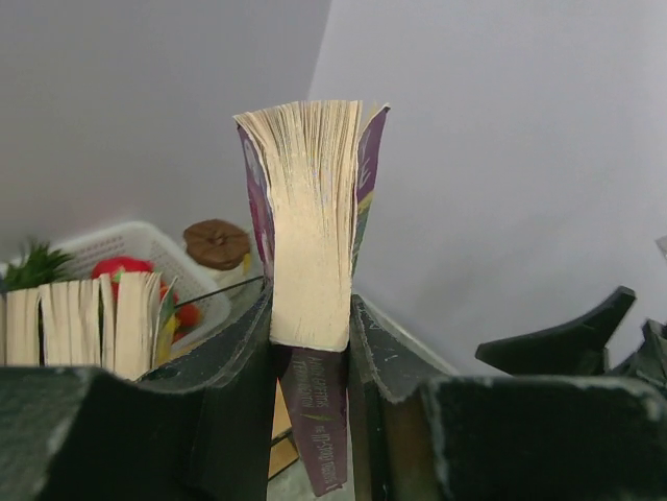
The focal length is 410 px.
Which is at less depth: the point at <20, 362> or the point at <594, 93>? The point at <20, 362> is closest.
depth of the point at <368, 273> 0.901 m from the camera.
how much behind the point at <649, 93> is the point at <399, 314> Looks like 0.402 m.
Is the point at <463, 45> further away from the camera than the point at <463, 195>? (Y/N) N
